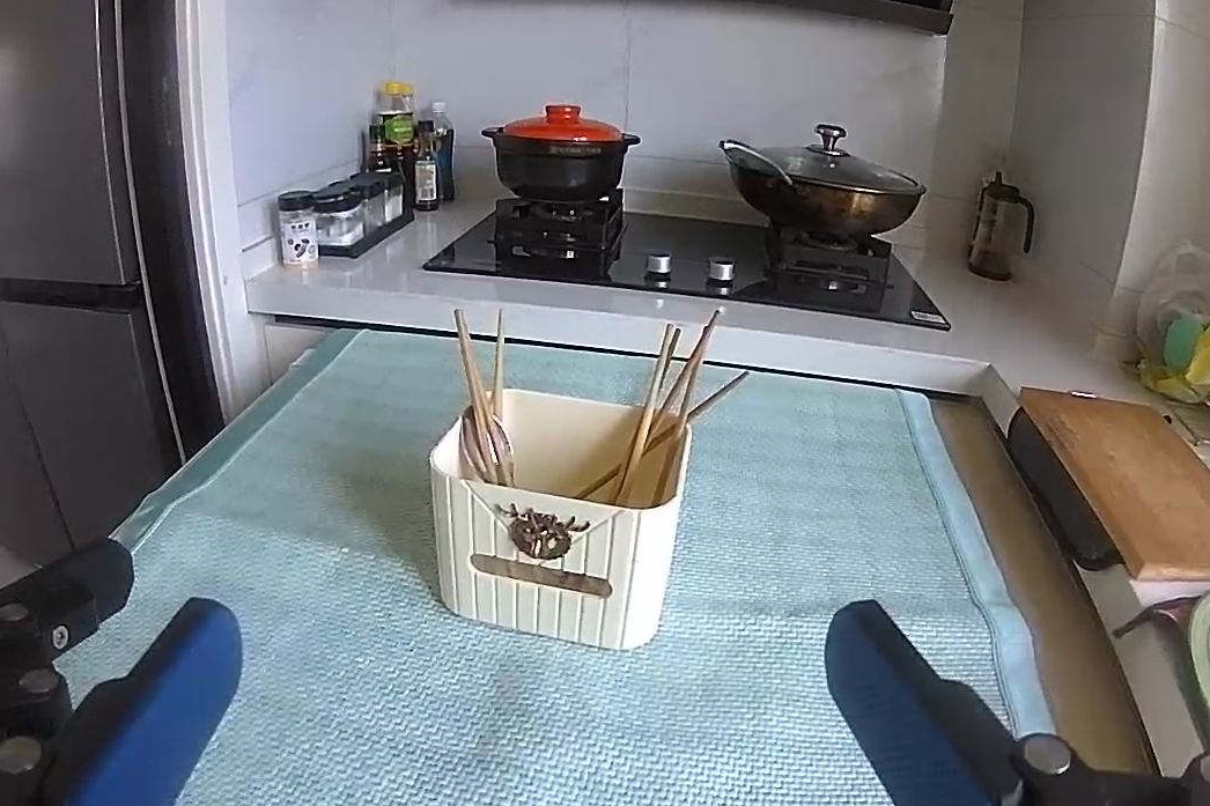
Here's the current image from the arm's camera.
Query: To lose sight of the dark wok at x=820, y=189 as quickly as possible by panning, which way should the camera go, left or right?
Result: left
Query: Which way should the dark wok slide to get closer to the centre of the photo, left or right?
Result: left
